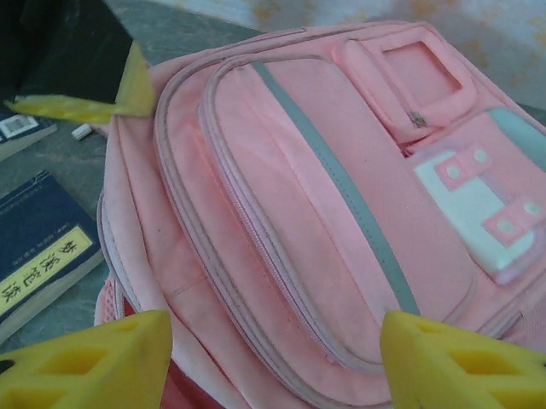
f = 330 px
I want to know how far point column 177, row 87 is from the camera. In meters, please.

Along the camera's viewing axis, point column 177, row 87 is 0.211 meters out.

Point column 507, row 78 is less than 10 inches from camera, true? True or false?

False

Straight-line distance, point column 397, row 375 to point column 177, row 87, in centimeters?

The straight-line distance between point column 397, row 375 and point column 177, row 87 is 19.6 centimeters.

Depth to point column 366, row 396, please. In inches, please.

From where the picture was taken, point column 366, row 396 is about 7.0 inches away.

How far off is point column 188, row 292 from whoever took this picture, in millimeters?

Point column 188, row 292 is at a depth of 174 millimeters.

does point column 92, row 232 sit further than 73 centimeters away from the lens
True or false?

False

